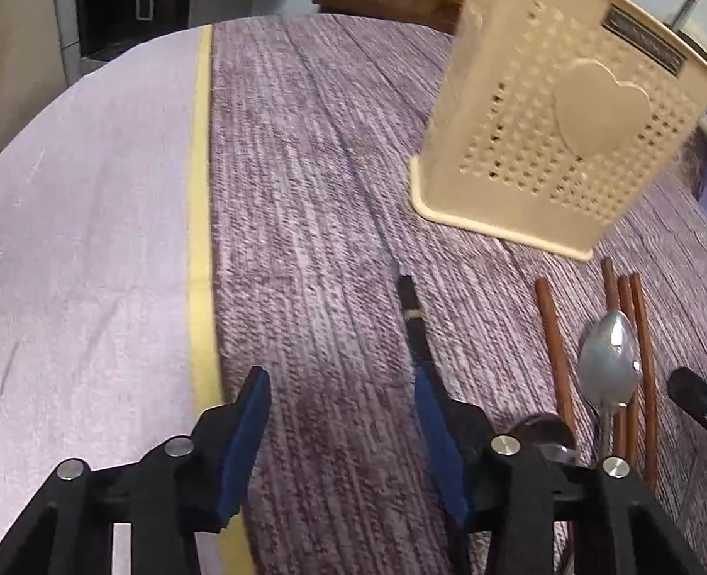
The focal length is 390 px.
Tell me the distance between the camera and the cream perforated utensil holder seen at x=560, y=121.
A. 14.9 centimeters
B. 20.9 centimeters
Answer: A
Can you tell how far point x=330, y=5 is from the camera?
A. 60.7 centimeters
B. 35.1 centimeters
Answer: A
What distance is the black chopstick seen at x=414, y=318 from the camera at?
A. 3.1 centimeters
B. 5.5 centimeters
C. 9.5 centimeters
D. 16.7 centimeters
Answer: D
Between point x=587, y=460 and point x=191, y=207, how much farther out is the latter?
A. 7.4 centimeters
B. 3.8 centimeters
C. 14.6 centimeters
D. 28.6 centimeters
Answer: B
